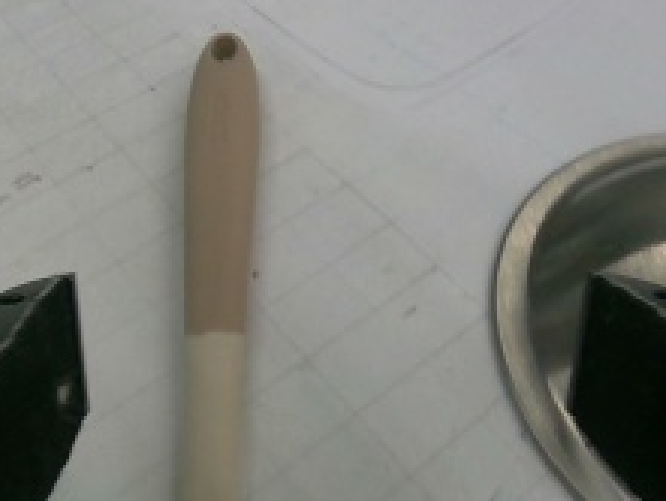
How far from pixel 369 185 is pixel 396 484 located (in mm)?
93

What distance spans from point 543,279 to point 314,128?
88mm

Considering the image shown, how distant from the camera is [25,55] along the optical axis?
23.9 centimetres

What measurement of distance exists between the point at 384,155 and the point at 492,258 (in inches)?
1.93

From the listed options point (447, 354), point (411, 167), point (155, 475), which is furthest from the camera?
point (411, 167)

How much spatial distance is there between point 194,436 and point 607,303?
0.101 metres

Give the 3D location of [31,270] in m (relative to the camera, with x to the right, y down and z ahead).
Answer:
(-0.088, 0.006, 0.183)

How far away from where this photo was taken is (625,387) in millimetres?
91

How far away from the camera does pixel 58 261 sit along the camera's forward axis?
18.6 cm

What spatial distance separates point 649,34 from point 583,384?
8.00 inches

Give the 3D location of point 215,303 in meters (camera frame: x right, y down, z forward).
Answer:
(-0.032, 0.014, 0.172)

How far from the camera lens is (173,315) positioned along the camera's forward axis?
177 mm

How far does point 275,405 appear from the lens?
0.538 ft

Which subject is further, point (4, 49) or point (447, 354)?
point (4, 49)

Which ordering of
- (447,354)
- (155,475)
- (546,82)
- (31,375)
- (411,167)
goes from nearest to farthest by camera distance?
(31,375) < (155,475) < (447,354) < (411,167) < (546,82)

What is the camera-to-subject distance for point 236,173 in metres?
0.196

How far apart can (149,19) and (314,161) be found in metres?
0.099

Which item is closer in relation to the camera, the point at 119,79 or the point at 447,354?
the point at 447,354

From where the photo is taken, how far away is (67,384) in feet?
0.297

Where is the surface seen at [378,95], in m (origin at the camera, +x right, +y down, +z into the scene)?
(0.015, -0.053, 0.233)

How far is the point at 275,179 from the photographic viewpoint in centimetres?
20.8

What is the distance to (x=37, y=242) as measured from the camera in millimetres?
189

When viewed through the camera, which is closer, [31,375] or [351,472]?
[31,375]
